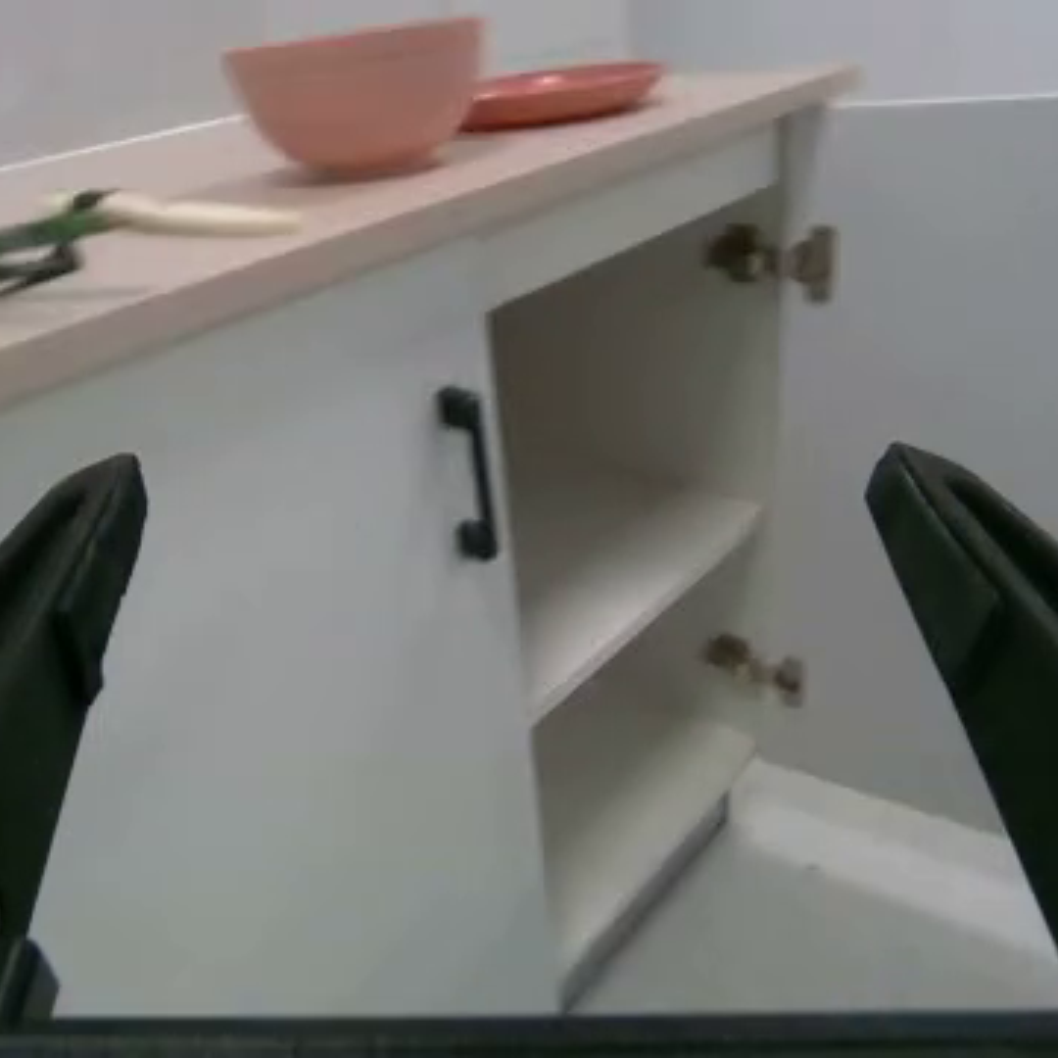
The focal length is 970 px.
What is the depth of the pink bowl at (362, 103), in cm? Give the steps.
Real span ≈ 12.4 cm
Edge pixels: (254, 120), (474, 86)
Span in pixels = sqrt((474 - 254)^2 + (120 - 86)^2) = 223 px
Depth = focal length * real span / span in pixels = 970 * 12.4 / 223 = 53.9 cm
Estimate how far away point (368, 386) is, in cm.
47.8
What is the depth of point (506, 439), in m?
1.06
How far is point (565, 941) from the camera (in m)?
0.82
